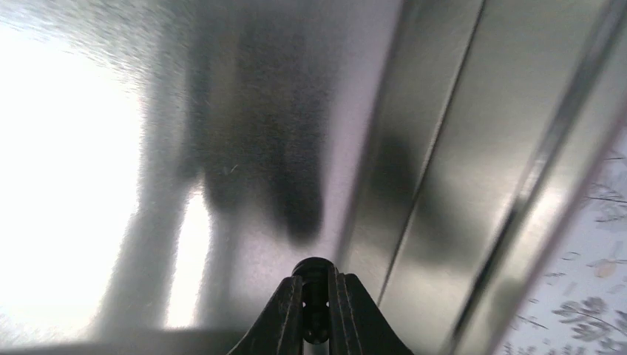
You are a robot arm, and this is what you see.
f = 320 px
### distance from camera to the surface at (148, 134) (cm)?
9.0 centimeters.

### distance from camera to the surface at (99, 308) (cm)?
10.9 centimeters.

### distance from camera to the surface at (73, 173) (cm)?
9.0 centimeters.

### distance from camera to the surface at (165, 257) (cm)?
10.5 centimeters.

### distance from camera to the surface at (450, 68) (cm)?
10.0 centimeters.

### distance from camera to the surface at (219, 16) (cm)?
8.2 centimeters.

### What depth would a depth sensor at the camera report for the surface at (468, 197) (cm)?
12.1 centimeters.

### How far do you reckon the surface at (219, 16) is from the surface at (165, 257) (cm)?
7.6 centimeters.

